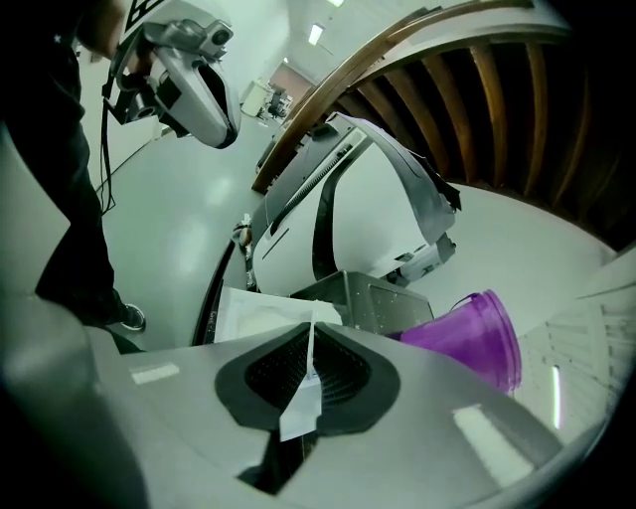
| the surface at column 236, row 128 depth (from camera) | 0.099 metres |
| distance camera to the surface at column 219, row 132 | 0.089 metres |
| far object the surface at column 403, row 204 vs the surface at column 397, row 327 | the surface at column 403, row 204 |
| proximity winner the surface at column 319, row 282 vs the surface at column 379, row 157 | the surface at column 319, row 282 |
